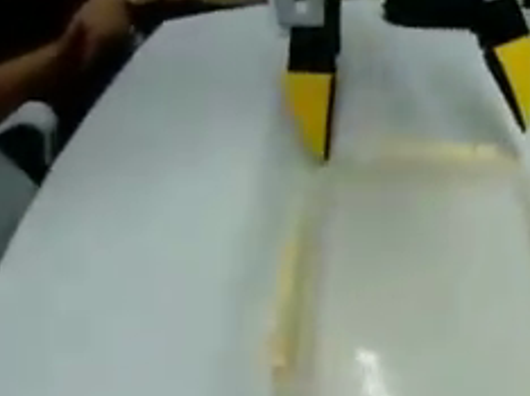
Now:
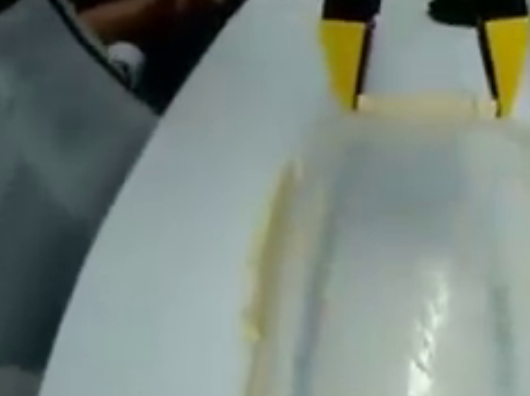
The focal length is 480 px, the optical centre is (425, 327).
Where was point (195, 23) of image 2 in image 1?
[103, 65]
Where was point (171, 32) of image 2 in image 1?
[82, 86]
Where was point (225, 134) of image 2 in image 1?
[115, 201]
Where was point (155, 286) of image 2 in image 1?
out of view
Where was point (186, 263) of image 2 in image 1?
out of view
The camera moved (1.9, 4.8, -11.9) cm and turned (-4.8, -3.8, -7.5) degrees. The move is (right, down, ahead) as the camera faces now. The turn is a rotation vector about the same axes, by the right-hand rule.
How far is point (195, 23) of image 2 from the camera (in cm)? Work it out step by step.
Same point in image 1: (103, 65)
Lens distortion: too large to triangulate
Depth: about 63.1 cm
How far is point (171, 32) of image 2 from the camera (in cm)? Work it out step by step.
Same point in image 1: (82, 86)
Lens distortion: too large to triangulate
Depth: about 60.7 cm
